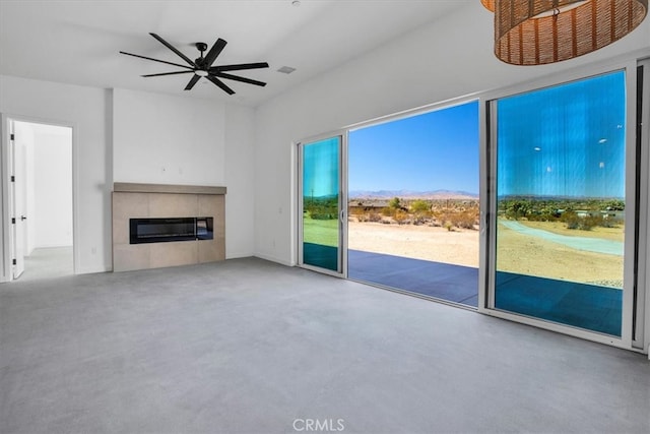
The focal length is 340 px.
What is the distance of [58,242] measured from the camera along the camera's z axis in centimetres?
942

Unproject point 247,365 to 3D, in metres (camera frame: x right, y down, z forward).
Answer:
(-0.59, 1.13, 2.56)

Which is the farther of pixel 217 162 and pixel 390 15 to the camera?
pixel 217 162

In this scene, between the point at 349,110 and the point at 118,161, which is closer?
the point at 349,110

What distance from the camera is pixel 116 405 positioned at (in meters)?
2.05

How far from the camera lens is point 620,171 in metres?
2.85

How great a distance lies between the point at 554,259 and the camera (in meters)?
3.29

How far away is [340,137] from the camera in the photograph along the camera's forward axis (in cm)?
557

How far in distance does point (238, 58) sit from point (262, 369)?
446 cm

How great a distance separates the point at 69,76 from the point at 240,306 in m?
5.00

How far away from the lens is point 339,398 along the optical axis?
212cm

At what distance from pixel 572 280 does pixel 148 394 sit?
3.66 metres

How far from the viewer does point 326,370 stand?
248 centimetres

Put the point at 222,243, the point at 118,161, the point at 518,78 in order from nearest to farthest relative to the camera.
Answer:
the point at 518,78 < the point at 118,161 < the point at 222,243

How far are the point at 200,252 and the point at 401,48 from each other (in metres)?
5.35

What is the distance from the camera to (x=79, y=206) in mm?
6070

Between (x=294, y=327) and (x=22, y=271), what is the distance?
5.84 metres

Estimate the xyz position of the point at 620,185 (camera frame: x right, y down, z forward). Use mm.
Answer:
(2507, -267, 2850)

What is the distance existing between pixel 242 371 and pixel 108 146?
18.8 feet

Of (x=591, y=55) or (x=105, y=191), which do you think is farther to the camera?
(x=105, y=191)

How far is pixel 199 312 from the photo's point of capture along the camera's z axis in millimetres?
3785

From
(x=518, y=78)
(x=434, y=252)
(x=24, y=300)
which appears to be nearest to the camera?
(x=518, y=78)

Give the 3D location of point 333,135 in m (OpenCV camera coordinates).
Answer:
(0.15, -1.38, 5.68)
